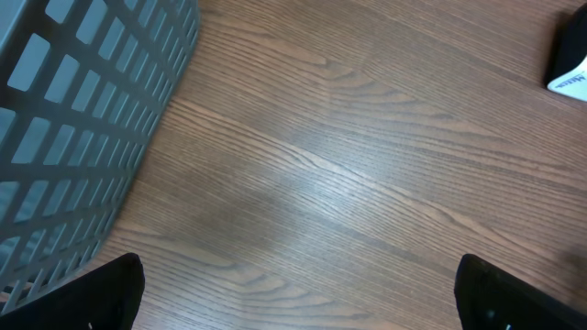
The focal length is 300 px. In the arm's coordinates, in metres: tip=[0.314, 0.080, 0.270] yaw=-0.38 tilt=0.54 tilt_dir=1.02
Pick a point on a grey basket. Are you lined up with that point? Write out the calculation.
Grey basket: at (96, 53)
Going straight down, the gripper lands at: (271, 209)
Offset right in the image: about -0.111 m
Offset up in the image: about 0.105 m
Image right, in the arm's axes = (cos(yaw), sin(yaw)) = (cos(-0.38), sin(-0.38)) = (0.929, -0.371)
Image up, in the arm's axes = (-sin(yaw), cos(yaw)) = (0.371, 0.929)
Move = offset right * image right + offset up * image up = -0.111 * (0.929, -0.371) + 0.105 * (0.371, 0.929) = (-0.064, 0.139) m
Goal = tip + move = (0.314, 0.080) + (-0.064, 0.139) = (0.250, 0.219) m
Distance to move = sqrt((-0.064)^2 + 0.139^2) = 0.153 m
Lined up (within 0.02 m)? 0.153 >= 0.02, so no
